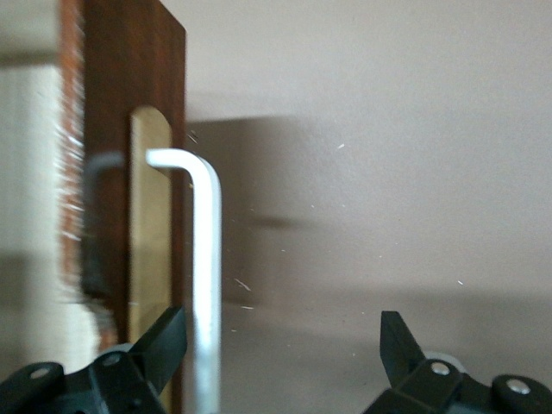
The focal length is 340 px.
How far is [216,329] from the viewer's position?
5.61 inches

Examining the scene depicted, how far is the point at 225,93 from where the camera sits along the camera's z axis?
0.311 meters

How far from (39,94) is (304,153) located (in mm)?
193

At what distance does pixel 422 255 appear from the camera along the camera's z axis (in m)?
0.268

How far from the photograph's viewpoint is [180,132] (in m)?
0.188

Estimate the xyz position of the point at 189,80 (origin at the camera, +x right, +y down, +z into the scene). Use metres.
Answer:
(-0.086, -0.125, 0.320)

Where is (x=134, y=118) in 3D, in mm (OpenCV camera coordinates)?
(-65, -42, 150)

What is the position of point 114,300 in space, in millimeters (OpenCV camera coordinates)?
(-69, 37, 139)

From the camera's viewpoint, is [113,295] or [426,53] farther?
[426,53]

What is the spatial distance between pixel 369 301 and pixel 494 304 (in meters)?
0.093

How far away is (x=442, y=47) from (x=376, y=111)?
70mm

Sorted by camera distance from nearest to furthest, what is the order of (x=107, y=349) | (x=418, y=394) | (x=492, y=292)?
1. (x=418, y=394)
2. (x=107, y=349)
3. (x=492, y=292)

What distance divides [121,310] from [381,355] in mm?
112

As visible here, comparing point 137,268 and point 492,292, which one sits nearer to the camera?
point 137,268

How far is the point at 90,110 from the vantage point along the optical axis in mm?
132

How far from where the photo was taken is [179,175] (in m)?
0.178

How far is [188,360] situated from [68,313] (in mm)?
81

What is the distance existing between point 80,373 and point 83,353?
116mm

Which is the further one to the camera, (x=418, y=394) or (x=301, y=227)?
(x=301, y=227)

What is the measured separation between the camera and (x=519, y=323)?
250 millimetres

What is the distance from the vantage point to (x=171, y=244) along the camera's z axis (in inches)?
6.71

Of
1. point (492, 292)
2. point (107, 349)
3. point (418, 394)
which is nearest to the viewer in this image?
point (418, 394)

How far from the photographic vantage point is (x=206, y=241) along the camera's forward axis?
0.468 ft
